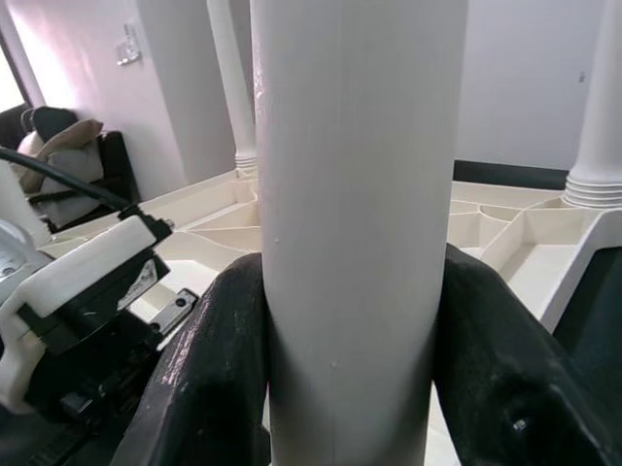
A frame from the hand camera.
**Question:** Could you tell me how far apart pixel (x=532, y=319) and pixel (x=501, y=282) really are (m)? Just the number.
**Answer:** 0.009

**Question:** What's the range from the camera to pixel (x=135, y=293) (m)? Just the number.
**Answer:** 0.152

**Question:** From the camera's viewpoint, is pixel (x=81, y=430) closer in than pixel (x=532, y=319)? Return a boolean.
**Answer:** false

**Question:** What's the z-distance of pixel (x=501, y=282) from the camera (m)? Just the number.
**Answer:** 0.069

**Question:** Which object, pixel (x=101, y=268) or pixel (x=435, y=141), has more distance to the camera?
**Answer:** pixel (x=101, y=268)

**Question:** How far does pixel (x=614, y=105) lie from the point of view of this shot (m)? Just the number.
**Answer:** 0.280

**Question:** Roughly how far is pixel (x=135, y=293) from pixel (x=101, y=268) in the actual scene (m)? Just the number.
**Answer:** 0.016

